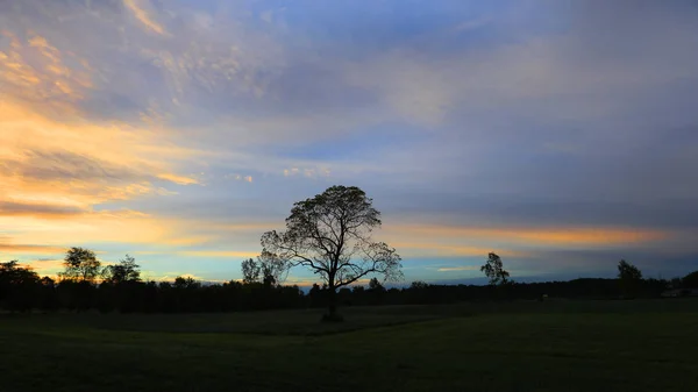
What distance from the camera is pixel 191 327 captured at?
5072cm

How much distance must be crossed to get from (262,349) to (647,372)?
17.5 m

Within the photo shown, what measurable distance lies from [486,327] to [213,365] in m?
25.3

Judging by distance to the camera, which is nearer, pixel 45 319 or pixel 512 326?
pixel 512 326

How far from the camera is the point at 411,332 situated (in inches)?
1485

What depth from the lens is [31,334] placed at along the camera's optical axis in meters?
27.3

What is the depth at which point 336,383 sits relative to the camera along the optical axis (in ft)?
49.4

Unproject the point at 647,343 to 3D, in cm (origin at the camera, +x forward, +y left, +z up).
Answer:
(2417, -1553, -769)

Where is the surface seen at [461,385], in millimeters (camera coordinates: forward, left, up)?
(14992, -3625, -6123)

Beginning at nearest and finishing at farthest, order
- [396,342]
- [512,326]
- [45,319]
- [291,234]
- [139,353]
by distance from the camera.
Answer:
1. [139,353]
2. [396,342]
3. [512,326]
4. [291,234]
5. [45,319]

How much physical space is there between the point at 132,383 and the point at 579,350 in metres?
20.0

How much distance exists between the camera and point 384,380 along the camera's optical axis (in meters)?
15.8

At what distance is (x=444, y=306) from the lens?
252ft

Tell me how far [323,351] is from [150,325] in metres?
38.6

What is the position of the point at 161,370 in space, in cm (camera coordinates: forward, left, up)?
(1541, 624, -579)

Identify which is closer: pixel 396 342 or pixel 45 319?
pixel 396 342

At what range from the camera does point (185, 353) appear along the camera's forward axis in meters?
21.1

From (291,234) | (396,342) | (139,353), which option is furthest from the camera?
(291,234)

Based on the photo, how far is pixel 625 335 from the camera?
27906mm

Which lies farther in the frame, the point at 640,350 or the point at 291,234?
the point at 291,234

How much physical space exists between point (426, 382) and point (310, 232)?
115ft

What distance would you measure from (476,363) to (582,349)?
7173 millimetres

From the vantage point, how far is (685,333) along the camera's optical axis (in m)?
27.9
